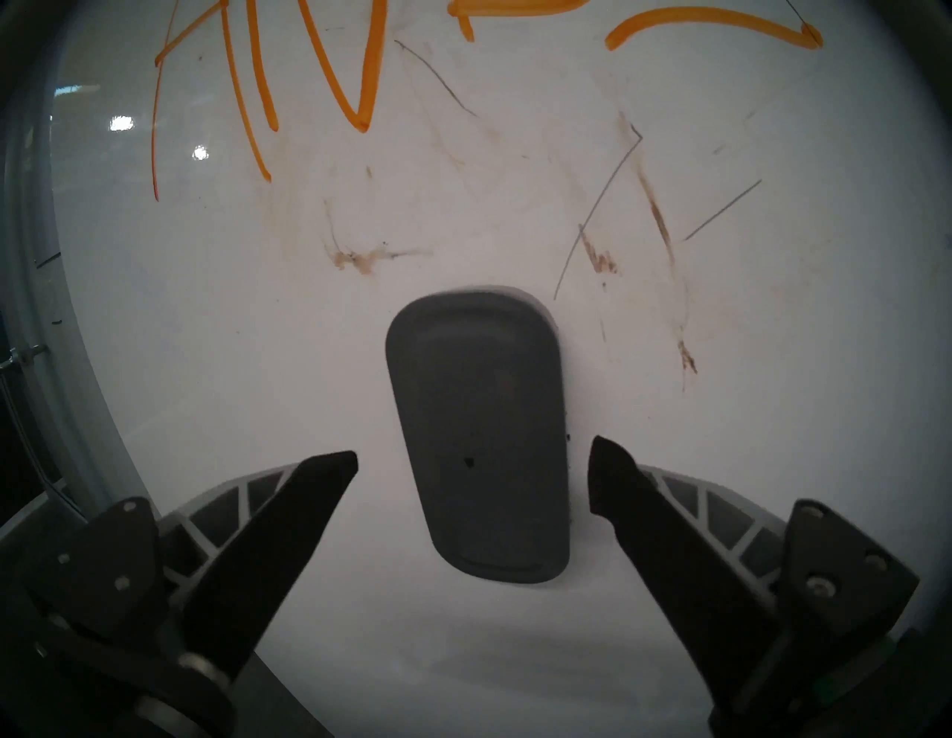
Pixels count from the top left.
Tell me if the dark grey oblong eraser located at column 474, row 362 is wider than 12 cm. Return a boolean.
false

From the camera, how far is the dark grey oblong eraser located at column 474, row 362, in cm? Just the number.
11

